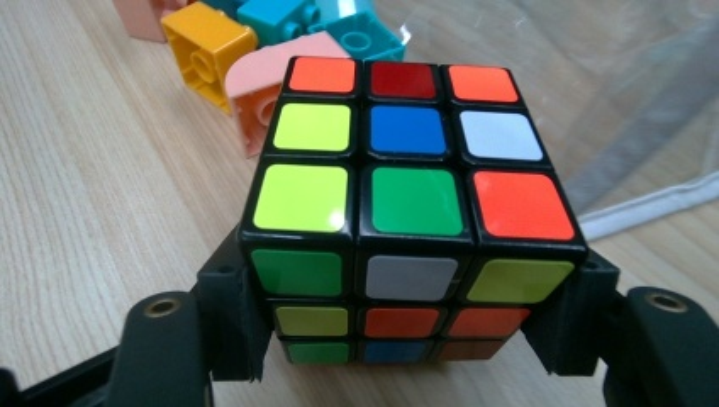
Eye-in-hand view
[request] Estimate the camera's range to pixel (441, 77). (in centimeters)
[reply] About 9.2 centimeters
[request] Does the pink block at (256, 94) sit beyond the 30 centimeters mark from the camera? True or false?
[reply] False
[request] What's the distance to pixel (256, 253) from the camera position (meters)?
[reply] About 0.063 meters
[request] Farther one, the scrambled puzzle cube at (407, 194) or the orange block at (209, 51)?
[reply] The orange block
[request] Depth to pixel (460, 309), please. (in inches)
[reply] About 2.9 inches
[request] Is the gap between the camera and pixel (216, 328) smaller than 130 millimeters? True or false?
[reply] True
